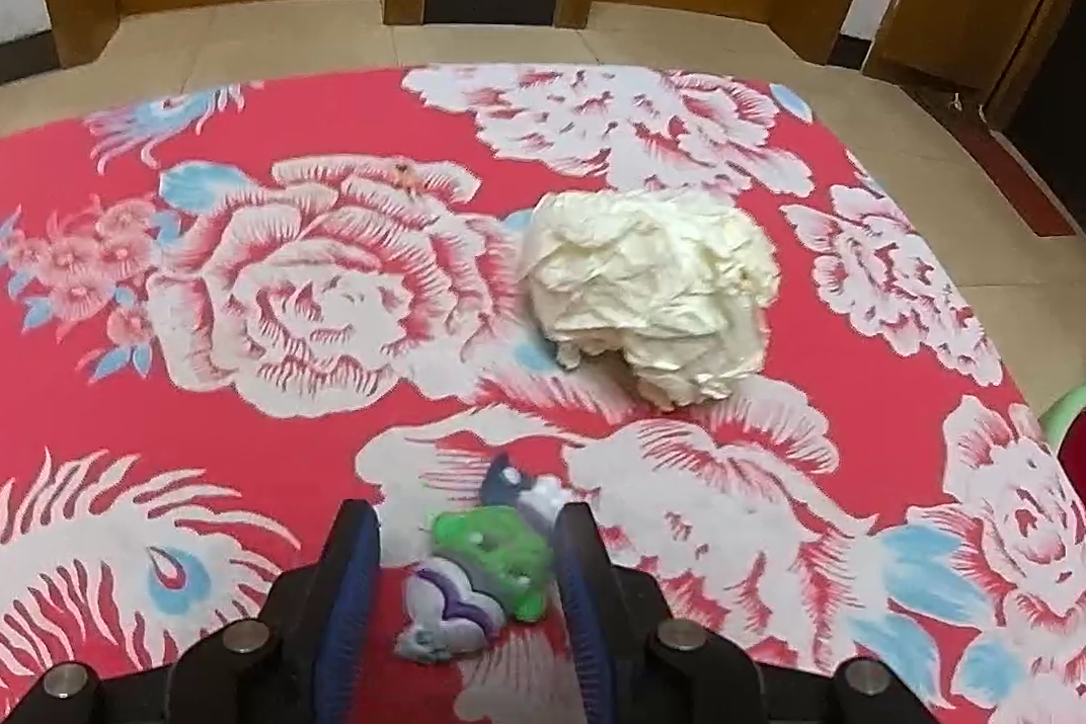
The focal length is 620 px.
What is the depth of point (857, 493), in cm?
15.2
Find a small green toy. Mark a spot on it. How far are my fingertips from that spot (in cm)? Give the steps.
Where the fingertips would meet: pixel (473, 521), depth ~ 13.1 cm
Small green toy: pixel (490, 546), depth ~ 11.2 cm
Ahead = object depth - fingertip depth = 11.2 - 13.1 = -1.9 cm
Right of the fingertips ~ 0.3 cm
Down from the fingertips ~ 0.0 cm
Total distance = sqrt(ahead**2 + right**2 + down**2) = sqrt((-1.9)**2 + 0.3**2 + 0.0**2) = 1.9 cm
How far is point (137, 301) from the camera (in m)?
0.169
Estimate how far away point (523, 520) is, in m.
0.117
